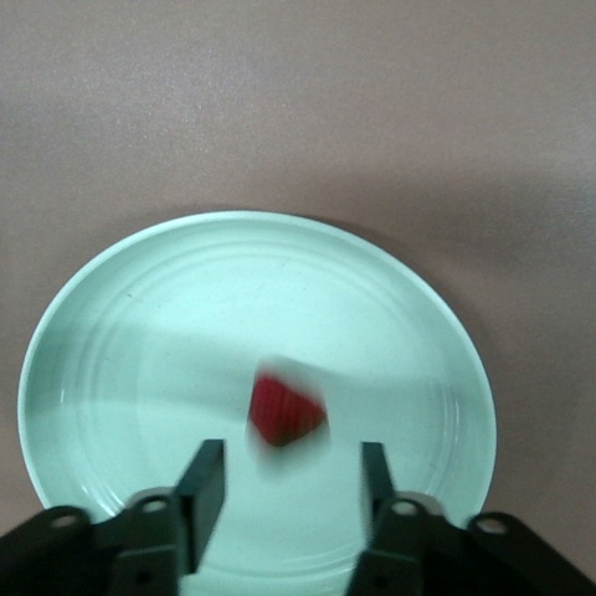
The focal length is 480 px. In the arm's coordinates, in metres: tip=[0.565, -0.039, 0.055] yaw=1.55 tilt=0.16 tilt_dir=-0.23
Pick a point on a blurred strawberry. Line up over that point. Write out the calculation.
Blurred strawberry: at (284, 410)
Where the gripper would land: (300, 428)
Gap right in the picture ≈ -0.006 m
Gap up in the picture ≈ 0.008 m
Picture right, in the arm's axes = (cos(yaw), sin(yaw)) = (cos(1.55), sin(1.55)) = (0.021, 1.000)
Picture up, in the arm's axes = (-sin(yaw), cos(yaw)) = (-1.000, 0.021)
Move = gap right × picture right + gap up × picture up = -0.006 × (0.021, 1.000) + 0.008 × (-1.000, 0.021) = (-0.008, -0.006) m
Target = tip + move = (0.565, -0.039) + (-0.008, -0.006) = (0.557, -0.045) m
Distance to move = √((-0.008)² + (-0.006)²) = 0.010 m
Lined up before the move (within 0.02 m)? 0.010 < 0.02, so yes
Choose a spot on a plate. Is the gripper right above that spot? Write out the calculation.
Plate: at (157, 323)
Where the gripper would land: (300, 428)
Gap right in the picture ≈ -0.061 m
Gap up in the picture ≈ 0.043 m
Picture right, in the arm's axes = (cos(yaw), sin(yaw)) = (cos(1.55), sin(1.55)) = (0.021, 1.000)
Picture up, in the arm's axes = (-sin(yaw), cos(yaw)) = (-1.000, 0.021)
Move = gap right × picture right + gap up × picture up = -0.061 × (0.021, 1.000) + 0.043 × (-1.000, 0.021) = (-0.044, -0.060) m
Target = tip + move = (0.565, -0.039) + (-0.044, -0.060) = (0.521, -0.099) m
Distance to move = √((-0.044)² + (-0.060)²) = 0.074 m
Lined up (within 0.02 m)? 0.074 ≥ 0.02, so no
